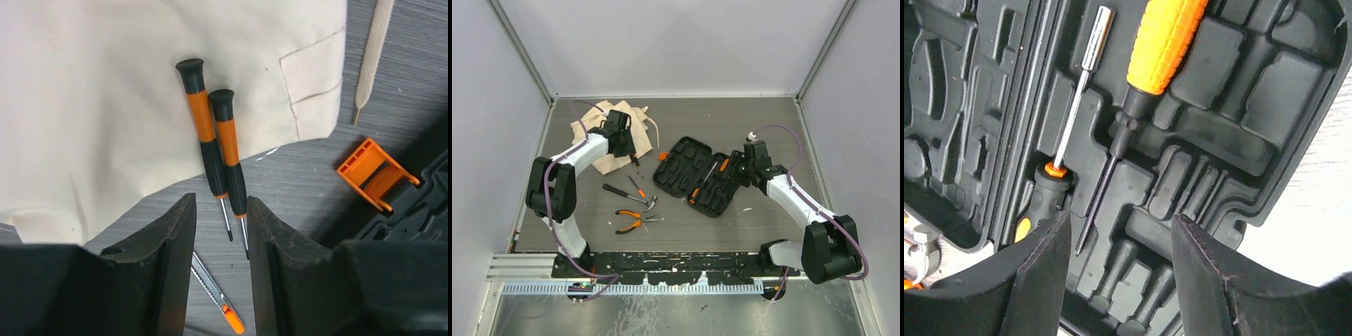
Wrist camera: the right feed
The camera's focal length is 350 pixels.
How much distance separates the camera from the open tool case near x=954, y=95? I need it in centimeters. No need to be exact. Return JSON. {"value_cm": 26}
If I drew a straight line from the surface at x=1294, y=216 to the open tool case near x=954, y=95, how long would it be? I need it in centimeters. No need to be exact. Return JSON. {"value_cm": 25}
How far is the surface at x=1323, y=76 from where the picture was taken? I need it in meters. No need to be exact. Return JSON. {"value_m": 0.14}
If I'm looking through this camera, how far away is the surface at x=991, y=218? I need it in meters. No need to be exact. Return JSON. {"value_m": 0.25}
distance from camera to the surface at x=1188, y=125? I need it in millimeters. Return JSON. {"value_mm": 191}
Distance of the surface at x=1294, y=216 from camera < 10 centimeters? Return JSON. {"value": false}
